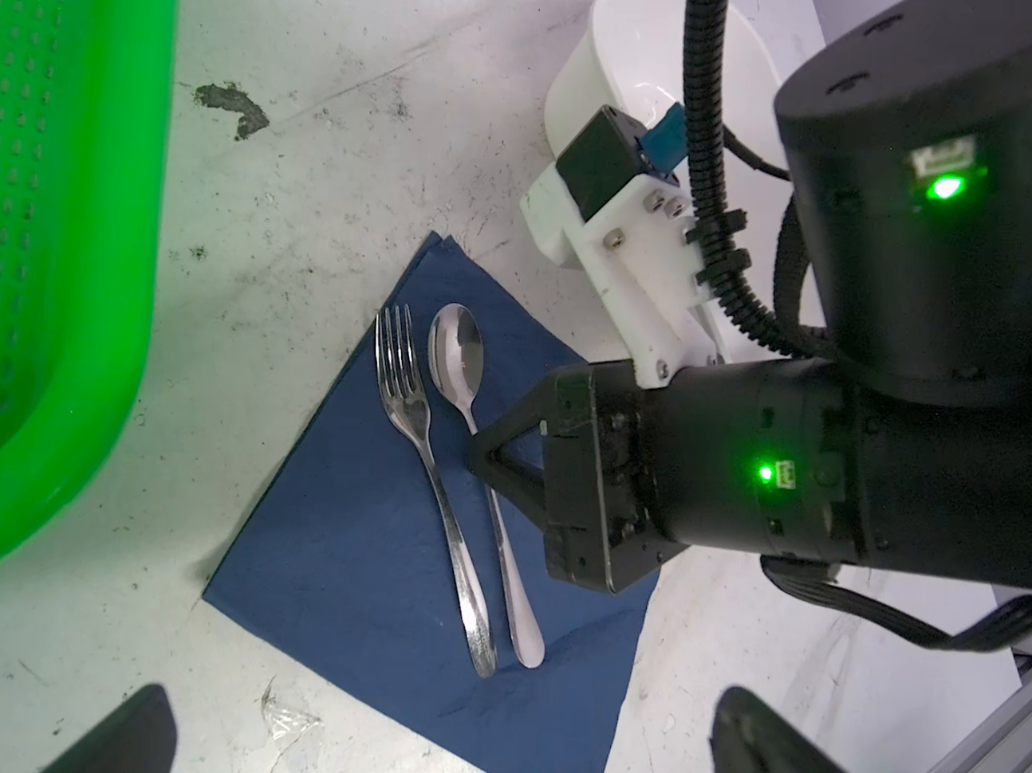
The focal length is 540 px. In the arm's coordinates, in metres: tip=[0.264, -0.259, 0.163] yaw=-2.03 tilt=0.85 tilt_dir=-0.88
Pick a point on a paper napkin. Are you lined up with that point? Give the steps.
Paper napkin: pixel (352, 538)
Going straight down, the gripper lands at: (292, 647)
Error right in the picture ≈ 0.023 m
Error up in the picture ≈ 0.040 m
Picture right, in the arm's axes = (cos(yaw), sin(yaw)) = (cos(-2.03), sin(-2.03)) = (-0.443, -0.896)
Picture up, in the arm's axes = (-sin(yaw), cos(yaw)) = (0.896, -0.443)
Move = error right × picture right + error up × picture up = 0.023 × (-0.443, -0.896) + 0.040 × (0.896, -0.443) = (0.026, -0.038) m
New position = tip + move = (0.264, -0.259) + (0.026, -0.038) = (0.290, -0.297) m
Distance to move = √(0.026² + (-0.038)²) = 0.046 m
Lined up (within 0.02 m)? 0.046 ≥ 0.02, so no
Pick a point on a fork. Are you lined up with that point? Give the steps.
Fork: pixel (402, 389)
Going straight down, the gripper lands at: (292, 647)
Error right in the picture ≈ 0.042 m
Error up in the picture ≈ 0.107 m
Picture right, in the arm's axes = (cos(yaw), sin(yaw)) = (cos(-2.03), sin(-2.03)) = (-0.443, -0.896)
Picture up, in the arm's axes = (-sin(yaw), cos(yaw)) = (0.896, -0.443)
Move = error right × picture right + error up × picture up = 0.042 × (-0.443, -0.896) + 0.107 × (0.896, -0.443) = (0.077, -0.085) m
New position = tip + move = (0.264, -0.259) + (0.077, -0.085) = (0.341, -0.344) m
Distance to move = √(0.077² + (-0.085)²) = 0.115 m
Lined up (within 0.02 m)? 0.115 ≥ 0.02, so no
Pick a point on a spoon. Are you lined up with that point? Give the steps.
Spoon: pixel (456, 351)
Going straight down, the gripper lands at: (292, 647)
Error right in the picture ≈ 0.065 m
Error up in the picture ≈ 0.125 m
Picture right, in the arm's axes = (cos(yaw), sin(yaw)) = (cos(-2.03), sin(-2.03)) = (-0.443, -0.896)
Picture up, in the arm's axes = (-sin(yaw), cos(yaw)) = (0.896, -0.443)
Move = error right × picture right + error up × picture up = 0.065 × (-0.443, -0.896) + 0.125 × (0.896, -0.443) = (0.083, -0.114) m
New position = tip + move = (0.264, -0.259) + (0.083, -0.114) = (0.347, -0.373) m
Distance to move = √(0.083² + (-0.114)²) = 0.141 m
Lined up (within 0.02 m)? 0.141 ≥ 0.02, so no
